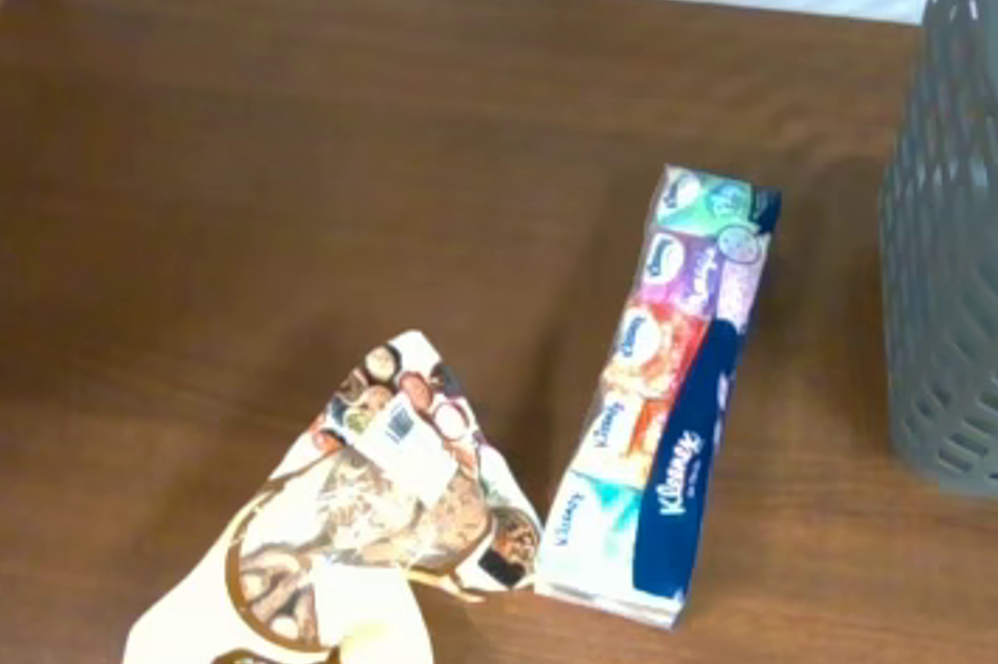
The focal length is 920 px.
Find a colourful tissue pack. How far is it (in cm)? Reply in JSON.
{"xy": [625, 516], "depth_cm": 44.0}
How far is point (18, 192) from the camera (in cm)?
61.4
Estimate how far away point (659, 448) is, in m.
0.455
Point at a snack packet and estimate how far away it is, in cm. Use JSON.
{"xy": [276, 651], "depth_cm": 42.3}
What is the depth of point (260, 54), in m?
0.679
